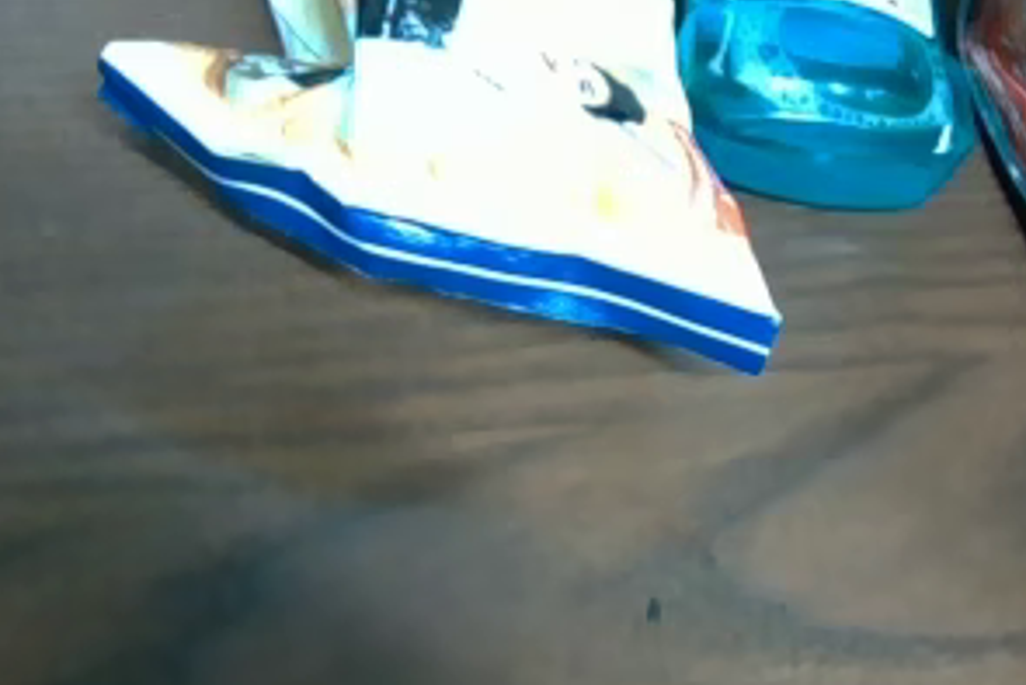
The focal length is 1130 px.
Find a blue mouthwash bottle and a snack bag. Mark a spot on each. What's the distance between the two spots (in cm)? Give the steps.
Blue mouthwash bottle: pixel (815, 71), depth ≈ 26.8 cm
Snack bag: pixel (460, 144), depth ≈ 21.8 cm
Offset across the image ≈ 8.3 cm
Depth offset = 26.8 − 21.8 = 5.0 cm
Straight-line distance = √(offset across the image² + depth offset²) = √(8.3² + 5.0²) = 9.7 cm
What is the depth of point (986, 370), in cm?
29.1
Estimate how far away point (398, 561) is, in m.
0.226
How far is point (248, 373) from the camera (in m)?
0.231
